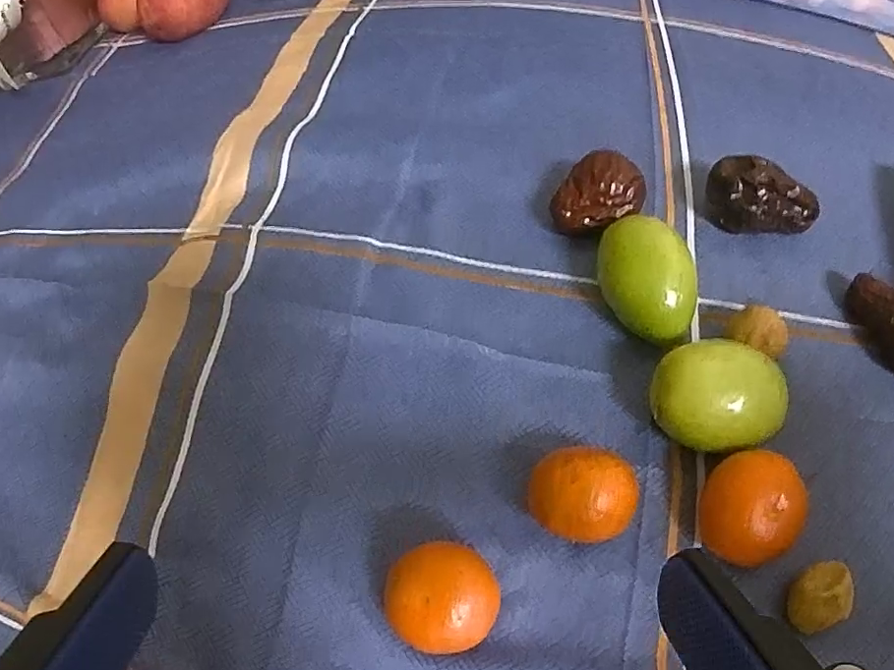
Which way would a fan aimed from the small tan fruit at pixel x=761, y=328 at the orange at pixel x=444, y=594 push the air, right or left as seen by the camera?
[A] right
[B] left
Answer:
[B] left
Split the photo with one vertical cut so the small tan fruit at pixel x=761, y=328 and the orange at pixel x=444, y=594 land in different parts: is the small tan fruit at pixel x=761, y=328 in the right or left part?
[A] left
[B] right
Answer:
[B] right
